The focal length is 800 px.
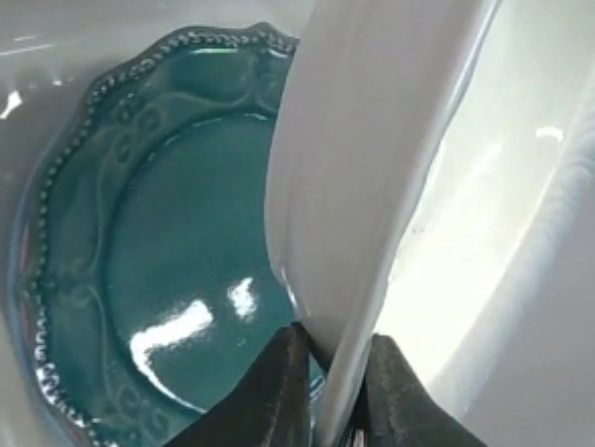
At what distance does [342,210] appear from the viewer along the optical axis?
0.130 meters

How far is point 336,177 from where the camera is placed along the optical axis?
0.437ft

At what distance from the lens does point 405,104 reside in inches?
4.69

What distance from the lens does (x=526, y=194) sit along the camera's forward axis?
219 millimetres

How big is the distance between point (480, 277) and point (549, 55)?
0.062 meters

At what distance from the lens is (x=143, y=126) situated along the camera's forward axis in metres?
0.313

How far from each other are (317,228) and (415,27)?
37 mm

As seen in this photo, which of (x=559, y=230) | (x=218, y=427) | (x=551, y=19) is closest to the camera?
(x=218, y=427)

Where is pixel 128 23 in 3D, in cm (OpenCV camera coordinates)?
(-7.2, -8.6, 35.1)

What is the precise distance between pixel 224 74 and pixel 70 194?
0.081 metres

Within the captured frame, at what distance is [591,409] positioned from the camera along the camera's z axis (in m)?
0.374

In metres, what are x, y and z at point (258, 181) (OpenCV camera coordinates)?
(-0.017, -0.018, 0.353)

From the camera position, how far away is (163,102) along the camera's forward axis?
316 mm

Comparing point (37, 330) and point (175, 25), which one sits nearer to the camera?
point (37, 330)

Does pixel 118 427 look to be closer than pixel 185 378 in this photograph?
Yes

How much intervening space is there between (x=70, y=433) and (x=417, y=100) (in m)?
0.228

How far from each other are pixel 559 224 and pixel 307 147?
109 mm

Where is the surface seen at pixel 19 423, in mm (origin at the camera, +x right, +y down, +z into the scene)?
(-62, 45, 181)

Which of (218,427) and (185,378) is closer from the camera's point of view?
(218,427)

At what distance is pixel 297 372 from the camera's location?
0.118 meters

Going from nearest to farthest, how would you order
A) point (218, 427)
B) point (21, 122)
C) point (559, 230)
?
1. point (218, 427)
2. point (559, 230)
3. point (21, 122)

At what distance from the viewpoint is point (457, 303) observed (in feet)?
0.710

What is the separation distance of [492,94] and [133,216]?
161 millimetres
